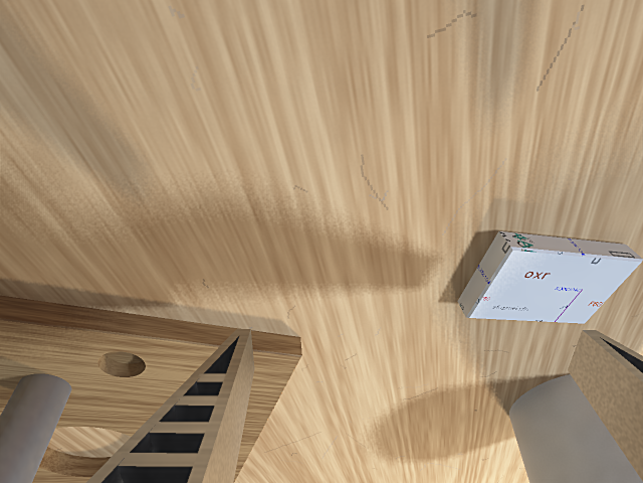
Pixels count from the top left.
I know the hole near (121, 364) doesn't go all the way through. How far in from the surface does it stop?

6 millimeters

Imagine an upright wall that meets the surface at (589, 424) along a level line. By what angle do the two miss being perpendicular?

80 degrees

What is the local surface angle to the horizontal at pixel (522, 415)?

79 degrees

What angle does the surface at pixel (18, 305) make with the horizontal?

90 degrees

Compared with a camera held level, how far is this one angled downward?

51 degrees

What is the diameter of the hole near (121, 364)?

17 millimeters

